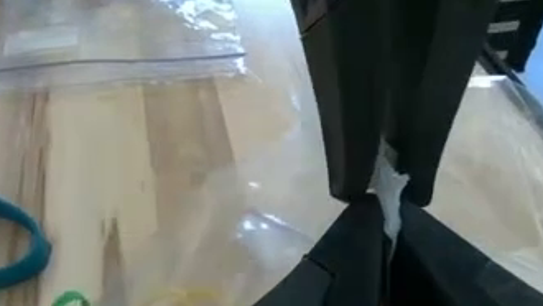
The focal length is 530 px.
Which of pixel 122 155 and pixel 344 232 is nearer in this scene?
pixel 344 232

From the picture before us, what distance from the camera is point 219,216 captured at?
0.272m

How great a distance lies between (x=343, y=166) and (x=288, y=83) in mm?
250

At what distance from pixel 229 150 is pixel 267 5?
0.512ft

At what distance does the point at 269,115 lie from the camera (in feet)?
1.065

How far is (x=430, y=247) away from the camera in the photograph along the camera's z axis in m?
0.078

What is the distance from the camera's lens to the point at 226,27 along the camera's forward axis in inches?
15.22

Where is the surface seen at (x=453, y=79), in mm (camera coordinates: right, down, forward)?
(35, -14, 98)

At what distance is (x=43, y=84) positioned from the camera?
13.33 inches

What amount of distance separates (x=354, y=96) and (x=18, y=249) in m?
0.214

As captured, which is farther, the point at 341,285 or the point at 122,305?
the point at 122,305

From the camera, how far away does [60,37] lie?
1.201ft

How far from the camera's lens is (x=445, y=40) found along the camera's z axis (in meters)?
0.096

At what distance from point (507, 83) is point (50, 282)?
28.3 cm

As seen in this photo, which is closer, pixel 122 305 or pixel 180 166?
pixel 122 305

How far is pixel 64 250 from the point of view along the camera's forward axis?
0.848 ft

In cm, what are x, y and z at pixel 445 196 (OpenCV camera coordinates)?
(9.4, 2.4, 28.0)
